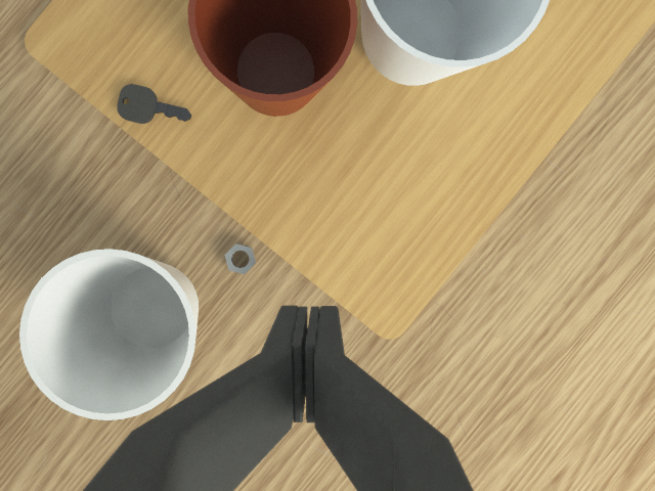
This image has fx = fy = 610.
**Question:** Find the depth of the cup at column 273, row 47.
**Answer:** 35.5 cm

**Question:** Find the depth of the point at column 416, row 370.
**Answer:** 37.4 cm

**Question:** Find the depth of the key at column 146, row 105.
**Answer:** 35.1 cm

